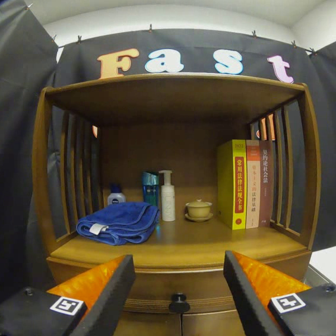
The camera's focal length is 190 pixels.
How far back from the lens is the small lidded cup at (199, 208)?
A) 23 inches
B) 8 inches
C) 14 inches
A) 23 inches
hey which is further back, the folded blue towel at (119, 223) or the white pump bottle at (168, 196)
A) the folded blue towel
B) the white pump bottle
B) the white pump bottle
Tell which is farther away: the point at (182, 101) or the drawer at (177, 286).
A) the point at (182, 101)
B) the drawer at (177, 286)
A) the point at (182, 101)
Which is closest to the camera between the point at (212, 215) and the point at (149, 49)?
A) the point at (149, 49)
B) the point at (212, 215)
B) the point at (212, 215)
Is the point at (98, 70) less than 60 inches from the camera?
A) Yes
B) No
A) Yes
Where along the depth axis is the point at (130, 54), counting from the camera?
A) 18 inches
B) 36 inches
B) 36 inches
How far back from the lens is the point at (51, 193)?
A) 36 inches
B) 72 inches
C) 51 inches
A) 36 inches
